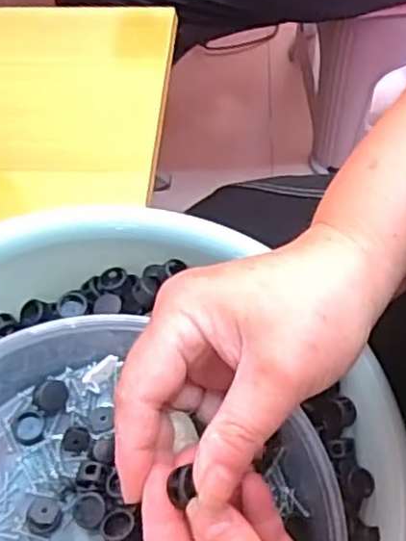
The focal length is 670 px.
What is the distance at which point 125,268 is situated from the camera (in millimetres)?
422

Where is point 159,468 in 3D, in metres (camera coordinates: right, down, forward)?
(-0.016, 0.078, 0.270)

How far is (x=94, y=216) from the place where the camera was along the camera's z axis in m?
0.395

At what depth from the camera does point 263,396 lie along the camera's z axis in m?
0.250

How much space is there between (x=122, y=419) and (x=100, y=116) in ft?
1.170

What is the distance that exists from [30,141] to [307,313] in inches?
14.91

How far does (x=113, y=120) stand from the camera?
0.565 meters

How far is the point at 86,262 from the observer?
416 millimetres

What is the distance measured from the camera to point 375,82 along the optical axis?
35.39 inches

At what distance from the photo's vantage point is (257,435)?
0.822 ft

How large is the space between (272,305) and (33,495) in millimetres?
197

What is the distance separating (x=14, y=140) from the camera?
0.571m

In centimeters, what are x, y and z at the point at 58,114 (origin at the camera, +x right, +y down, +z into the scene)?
(-11.7, -12.9, 57.8)

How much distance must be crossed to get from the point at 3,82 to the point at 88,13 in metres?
0.096

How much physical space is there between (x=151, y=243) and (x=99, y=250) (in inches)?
1.21

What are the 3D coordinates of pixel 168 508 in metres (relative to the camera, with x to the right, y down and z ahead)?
(-0.012, 0.091, 0.260)

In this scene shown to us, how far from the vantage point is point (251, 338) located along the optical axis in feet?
0.842
